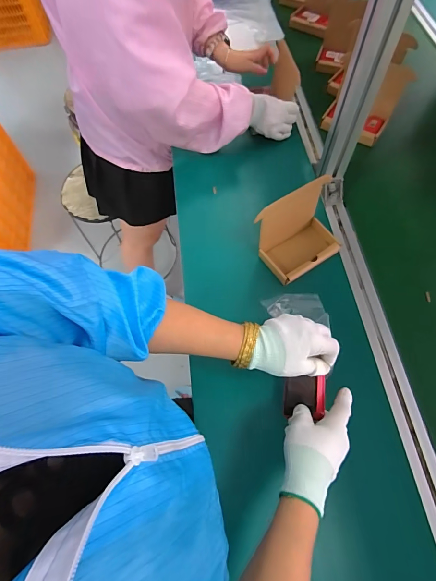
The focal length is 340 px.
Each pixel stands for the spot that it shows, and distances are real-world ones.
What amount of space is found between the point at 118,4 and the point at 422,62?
0.927m

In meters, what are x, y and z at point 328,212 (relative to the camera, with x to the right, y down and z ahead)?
(0.232, -0.163, 0.707)

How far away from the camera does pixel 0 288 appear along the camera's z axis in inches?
9.55

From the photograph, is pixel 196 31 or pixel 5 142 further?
pixel 5 142

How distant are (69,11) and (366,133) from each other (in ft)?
2.100

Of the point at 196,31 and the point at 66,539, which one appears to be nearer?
the point at 66,539

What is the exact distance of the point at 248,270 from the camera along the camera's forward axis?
651 mm

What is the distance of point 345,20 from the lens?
858mm

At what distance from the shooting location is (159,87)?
22.80 inches

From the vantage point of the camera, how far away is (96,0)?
492 millimetres

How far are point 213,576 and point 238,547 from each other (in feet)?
0.807

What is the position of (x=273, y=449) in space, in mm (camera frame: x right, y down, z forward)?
(83, 236, 498)

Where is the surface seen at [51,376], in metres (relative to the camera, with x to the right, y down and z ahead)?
(-0.109, 0.056, 0.220)

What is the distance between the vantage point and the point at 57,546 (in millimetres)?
142

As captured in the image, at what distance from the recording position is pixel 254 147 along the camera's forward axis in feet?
2.574

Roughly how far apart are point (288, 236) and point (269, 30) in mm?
757

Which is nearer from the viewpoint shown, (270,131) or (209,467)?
(209,467)

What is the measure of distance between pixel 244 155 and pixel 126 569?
755 millimetres

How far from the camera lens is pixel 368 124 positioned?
2.654ft

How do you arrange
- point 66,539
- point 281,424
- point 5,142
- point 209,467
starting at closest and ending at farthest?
point 66,539
point 209,467
point 281,424
point 5,142

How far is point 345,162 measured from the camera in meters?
0.672

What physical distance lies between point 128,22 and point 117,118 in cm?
25.3

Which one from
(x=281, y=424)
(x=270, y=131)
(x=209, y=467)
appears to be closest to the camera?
(x=209, y=467)
